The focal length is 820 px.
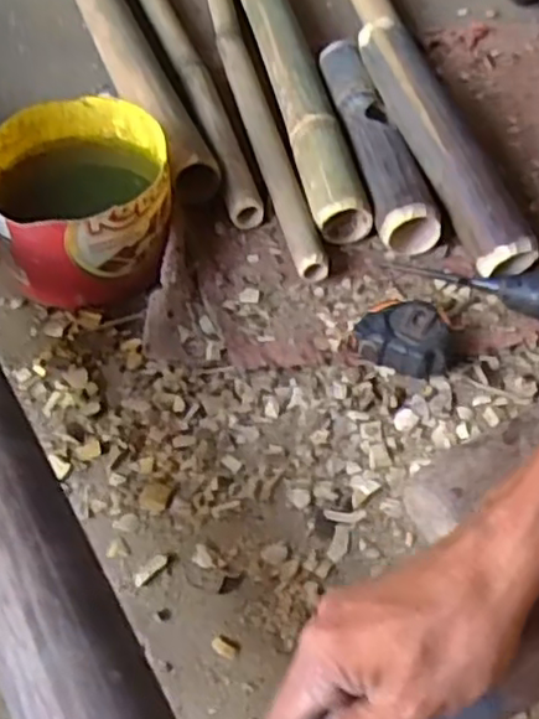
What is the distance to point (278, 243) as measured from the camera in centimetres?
69.4

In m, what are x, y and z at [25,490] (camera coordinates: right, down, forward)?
(-0.125, 0.067, 0.430)

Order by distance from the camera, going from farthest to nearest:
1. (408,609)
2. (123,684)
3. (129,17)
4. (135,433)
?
(129,17) → (135,433) → (123,684) → (408,609)

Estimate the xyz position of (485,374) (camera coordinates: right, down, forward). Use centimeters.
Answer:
(16.2, 1.1, 61.1)

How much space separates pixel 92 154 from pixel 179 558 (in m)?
0.366

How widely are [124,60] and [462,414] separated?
491 millimetres

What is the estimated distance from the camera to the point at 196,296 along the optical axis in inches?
25.33

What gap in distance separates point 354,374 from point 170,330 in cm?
14.4

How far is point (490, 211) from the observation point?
25.06 inches

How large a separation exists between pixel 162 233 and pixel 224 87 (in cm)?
25.7

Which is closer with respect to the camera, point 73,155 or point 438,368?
point 438,368

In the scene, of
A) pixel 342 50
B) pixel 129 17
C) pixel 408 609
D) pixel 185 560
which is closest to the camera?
pixel 408 609

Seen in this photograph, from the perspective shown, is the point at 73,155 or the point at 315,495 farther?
the point at 73,155

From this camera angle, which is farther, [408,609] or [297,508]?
[297,508]

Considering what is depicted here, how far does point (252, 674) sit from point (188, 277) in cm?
30.0

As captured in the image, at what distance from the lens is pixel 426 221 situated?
655mm

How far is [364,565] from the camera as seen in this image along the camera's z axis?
529 millimetres

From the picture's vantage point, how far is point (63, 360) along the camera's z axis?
633 mm

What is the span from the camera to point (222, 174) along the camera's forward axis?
2.329 feet

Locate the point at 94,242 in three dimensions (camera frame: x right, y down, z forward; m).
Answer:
(-0.130, -0.088, 0.610)

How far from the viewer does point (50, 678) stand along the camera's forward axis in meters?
0.366

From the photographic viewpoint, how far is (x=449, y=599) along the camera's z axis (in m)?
0.307

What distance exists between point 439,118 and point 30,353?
38.6 centimetres
